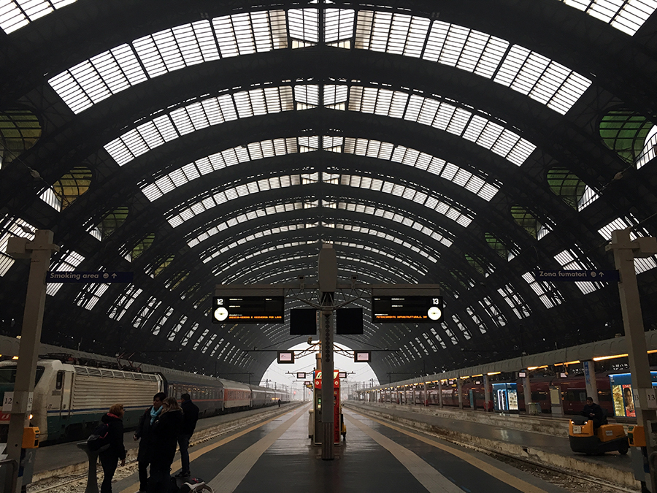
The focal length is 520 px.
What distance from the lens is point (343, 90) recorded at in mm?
38312

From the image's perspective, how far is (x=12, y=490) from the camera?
955cm

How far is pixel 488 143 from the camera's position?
39.8m

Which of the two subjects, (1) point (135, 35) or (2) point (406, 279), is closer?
(1) point (135, 35)

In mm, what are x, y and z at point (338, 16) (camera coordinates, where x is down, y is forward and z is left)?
(-13555, 30859, -581)

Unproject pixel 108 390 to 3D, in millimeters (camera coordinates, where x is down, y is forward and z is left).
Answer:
(7688, 27984, 11766)

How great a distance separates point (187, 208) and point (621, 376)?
37.7 meters

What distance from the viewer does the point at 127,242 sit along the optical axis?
156 ft

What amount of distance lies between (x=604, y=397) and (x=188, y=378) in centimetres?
3254

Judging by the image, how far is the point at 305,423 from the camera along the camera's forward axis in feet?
128

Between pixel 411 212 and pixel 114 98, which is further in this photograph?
pixel 411 212

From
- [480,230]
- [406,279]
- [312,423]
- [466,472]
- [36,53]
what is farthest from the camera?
[406,279]

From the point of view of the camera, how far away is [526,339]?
203ft

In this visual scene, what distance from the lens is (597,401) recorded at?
33438 mm

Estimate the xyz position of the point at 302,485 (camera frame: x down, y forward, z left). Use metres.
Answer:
(5.29, 11.60, 0.57)

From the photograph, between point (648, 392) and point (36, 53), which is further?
point (36, 53)

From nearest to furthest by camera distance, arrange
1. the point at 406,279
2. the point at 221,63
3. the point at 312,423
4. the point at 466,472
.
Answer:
1. the point at 466,472
2. the point at 312,423
3. the point at 221,63
4. the point at 406,279

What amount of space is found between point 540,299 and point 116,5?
4622 cm

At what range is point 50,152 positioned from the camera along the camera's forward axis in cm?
3281

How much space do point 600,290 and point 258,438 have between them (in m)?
33.7

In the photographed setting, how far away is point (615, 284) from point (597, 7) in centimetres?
2419

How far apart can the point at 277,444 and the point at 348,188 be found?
35.9m

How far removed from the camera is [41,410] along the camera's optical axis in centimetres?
2141
